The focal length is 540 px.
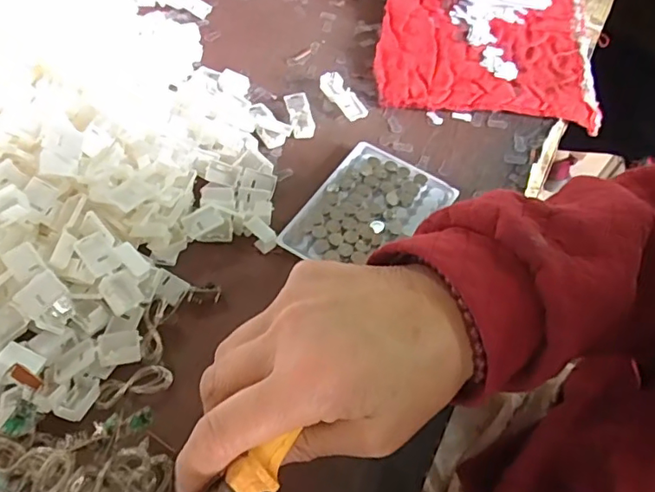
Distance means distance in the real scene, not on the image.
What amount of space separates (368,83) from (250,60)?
0.390 feet

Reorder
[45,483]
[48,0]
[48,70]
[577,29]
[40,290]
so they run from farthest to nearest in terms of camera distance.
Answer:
[577,29], [48,0], [48,70], [40,290], [45,483]

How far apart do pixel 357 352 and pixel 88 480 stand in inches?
6.96

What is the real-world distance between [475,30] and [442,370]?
1.476 feet

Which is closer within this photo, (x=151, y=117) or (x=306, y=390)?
(x=306, y=390)

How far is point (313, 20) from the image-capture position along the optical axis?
1.883 ft

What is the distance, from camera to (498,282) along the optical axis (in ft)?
0.74

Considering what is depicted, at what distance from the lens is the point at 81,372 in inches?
13.16

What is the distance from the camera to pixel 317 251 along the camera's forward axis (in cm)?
40.6

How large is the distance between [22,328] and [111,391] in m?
0.07

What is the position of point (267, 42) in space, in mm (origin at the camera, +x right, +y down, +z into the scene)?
(-62, -209, 546)

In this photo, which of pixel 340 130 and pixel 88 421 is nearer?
pixel 88 421

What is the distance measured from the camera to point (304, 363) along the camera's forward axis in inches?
8.06

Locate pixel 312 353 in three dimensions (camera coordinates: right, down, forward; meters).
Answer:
(-0.006, 0.040, 0.206)

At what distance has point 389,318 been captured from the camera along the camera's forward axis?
220 millimetres

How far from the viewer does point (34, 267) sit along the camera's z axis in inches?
13.06

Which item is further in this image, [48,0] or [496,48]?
[496,48]

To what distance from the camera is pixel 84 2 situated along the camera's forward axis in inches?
19.19

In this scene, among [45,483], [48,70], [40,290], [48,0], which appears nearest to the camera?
[45,483]

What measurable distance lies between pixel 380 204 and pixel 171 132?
6.78 inches

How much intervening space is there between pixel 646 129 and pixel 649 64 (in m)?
0.11

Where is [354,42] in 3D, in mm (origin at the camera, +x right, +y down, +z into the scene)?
(28, -209, 554)

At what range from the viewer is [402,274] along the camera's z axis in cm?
24.4
